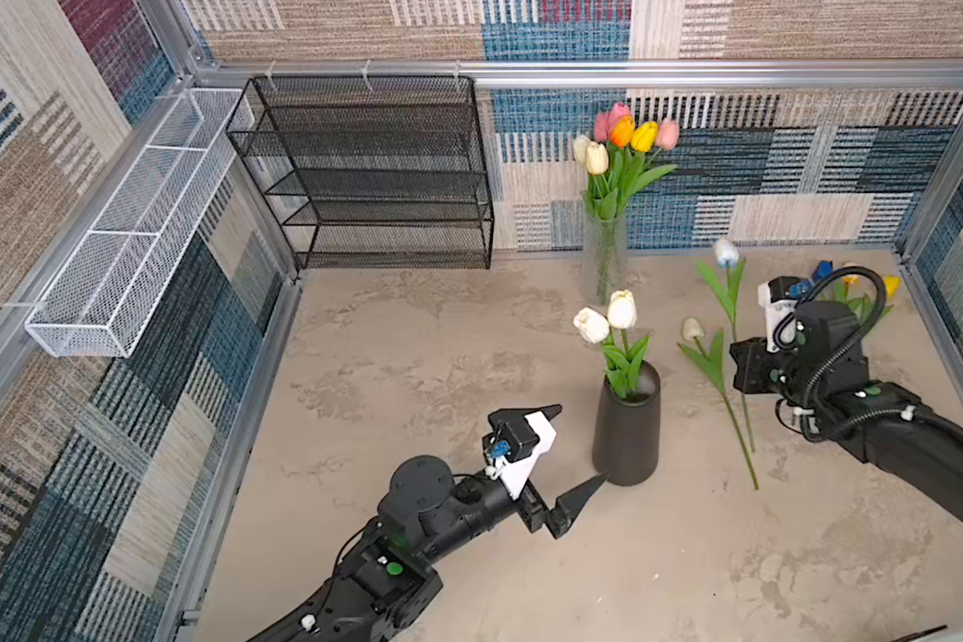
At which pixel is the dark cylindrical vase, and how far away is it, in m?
(627, 432), 0.884 m
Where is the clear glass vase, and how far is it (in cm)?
(609, 239), 106.7 cm
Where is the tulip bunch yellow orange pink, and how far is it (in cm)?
(629, 170), 99.0 cm
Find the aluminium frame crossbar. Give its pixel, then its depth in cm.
(453, 74), 93.9 cm
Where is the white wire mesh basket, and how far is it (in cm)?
(104, 294), 71.8 cm
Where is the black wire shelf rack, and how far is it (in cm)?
(358, 172), 112.4 cm
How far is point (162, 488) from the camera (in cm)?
87.5
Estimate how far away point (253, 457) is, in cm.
96.9
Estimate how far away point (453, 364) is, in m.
1.074
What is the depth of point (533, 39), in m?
0.953
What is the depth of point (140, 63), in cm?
86.2
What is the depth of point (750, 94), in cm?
104.8
